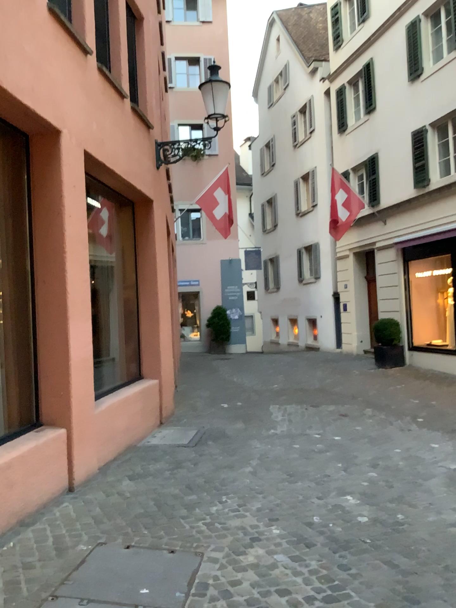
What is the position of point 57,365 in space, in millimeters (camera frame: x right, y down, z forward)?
(-1491, 600, 4469)

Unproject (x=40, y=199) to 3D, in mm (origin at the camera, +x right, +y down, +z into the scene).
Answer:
(-1665, -873, 4547)

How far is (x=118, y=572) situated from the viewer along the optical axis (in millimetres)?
2955

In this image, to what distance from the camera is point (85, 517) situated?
12.3ft

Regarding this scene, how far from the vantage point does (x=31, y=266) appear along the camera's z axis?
183 inches

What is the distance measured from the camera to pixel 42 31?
4270mm

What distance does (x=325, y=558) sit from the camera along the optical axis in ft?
10.5

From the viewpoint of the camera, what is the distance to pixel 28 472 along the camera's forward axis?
3.70 meters

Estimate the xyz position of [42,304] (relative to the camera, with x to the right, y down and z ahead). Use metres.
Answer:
(-1.63, 0.06, 4.52)

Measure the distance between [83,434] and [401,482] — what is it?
294cm

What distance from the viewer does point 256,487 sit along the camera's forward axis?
14.6 ft

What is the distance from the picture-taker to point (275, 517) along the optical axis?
3.81 m

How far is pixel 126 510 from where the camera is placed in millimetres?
3896

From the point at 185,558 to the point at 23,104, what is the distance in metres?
3.41
